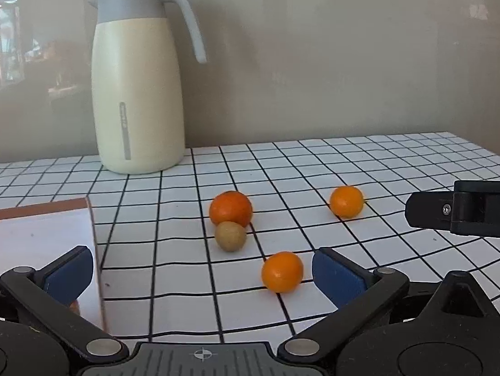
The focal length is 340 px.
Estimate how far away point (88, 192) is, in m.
0.424
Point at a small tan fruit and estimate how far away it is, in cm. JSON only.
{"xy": [229, 234], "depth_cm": 28.4}
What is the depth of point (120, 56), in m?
0.419
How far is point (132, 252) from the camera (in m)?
0.298
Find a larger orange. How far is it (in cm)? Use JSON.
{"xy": [232, 205], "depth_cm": 31.2}
